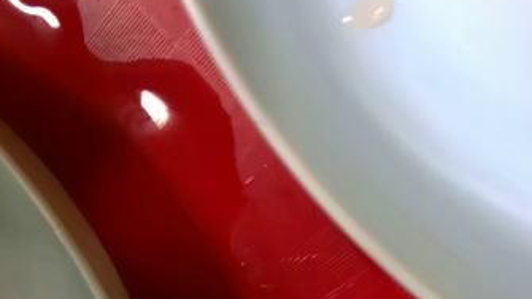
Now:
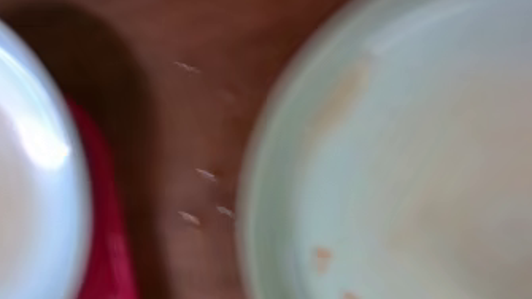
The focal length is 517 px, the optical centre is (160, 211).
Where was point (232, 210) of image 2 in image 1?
out of view
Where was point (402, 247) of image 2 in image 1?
out of view
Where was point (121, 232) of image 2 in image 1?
out of view
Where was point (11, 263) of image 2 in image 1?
out of view
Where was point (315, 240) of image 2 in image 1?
out of view
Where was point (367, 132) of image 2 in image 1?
out of view
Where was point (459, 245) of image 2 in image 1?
out of view
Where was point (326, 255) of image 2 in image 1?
out of view
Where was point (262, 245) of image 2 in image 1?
out of view
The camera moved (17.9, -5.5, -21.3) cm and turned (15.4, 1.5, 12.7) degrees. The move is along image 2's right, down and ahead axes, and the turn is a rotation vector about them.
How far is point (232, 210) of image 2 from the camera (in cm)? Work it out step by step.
Match in image 1: out of view, so can't triangulate
Estimated depth ~ 22.1 cm
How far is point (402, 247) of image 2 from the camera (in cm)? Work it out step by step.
Match in image 1: out of view, so can't triangulate
Estimated depth ~ 19.9 cm
